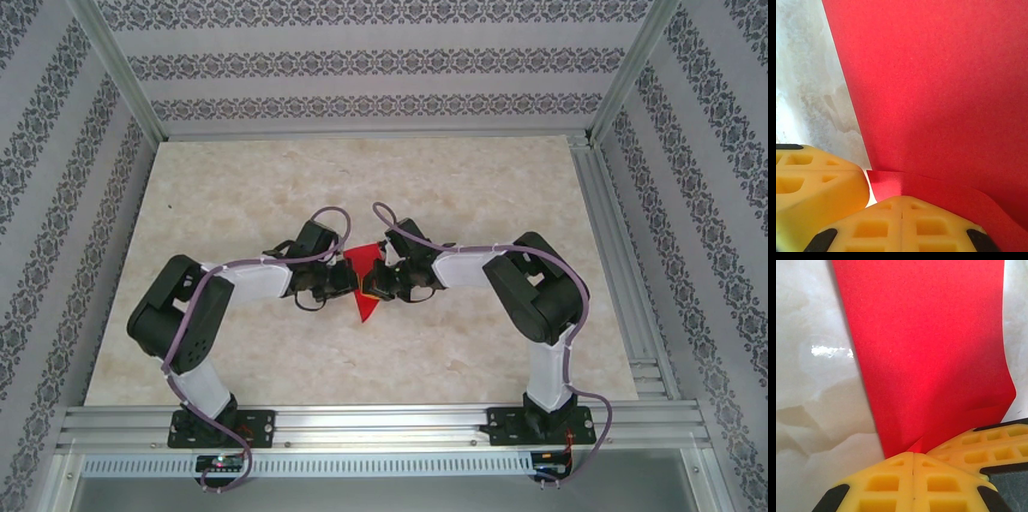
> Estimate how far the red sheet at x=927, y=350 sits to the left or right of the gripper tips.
6 millimetres right.
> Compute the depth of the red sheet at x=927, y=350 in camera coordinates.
99 millimetres.
